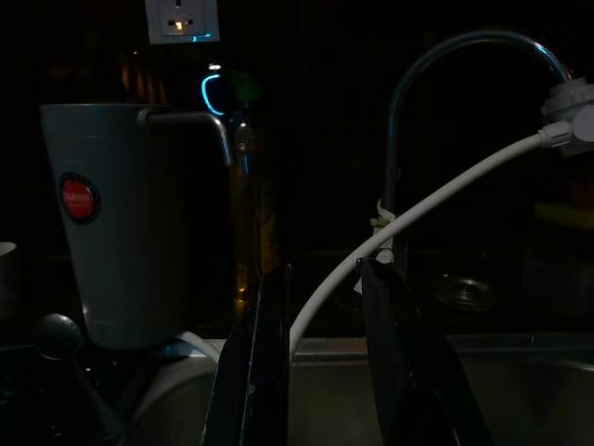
How far back from the lens is the point at 165,126, in mm? Number only.
Answer: 349
What's the z-distance of the point at 165,350 from the camera, in mm? Number only.
Answer: 411
Tell me the depth offset from the point at 522,146 to the point at 96,281. [mm] Number only.
Answer: 50
